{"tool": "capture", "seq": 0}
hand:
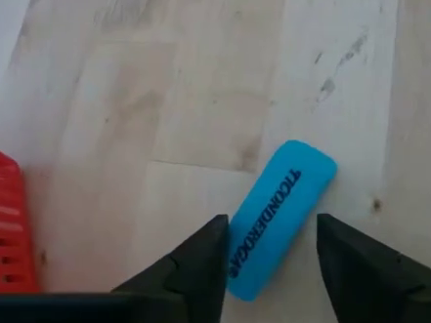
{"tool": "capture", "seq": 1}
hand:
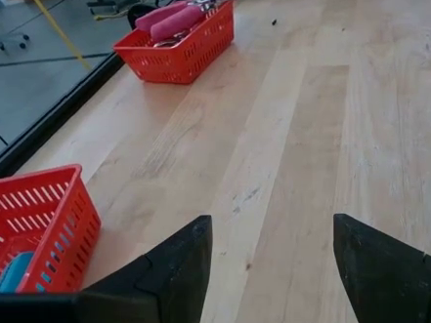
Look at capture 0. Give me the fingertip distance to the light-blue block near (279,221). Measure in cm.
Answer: 0.7 centimetres
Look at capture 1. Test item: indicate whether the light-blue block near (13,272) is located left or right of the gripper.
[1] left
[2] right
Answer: 1
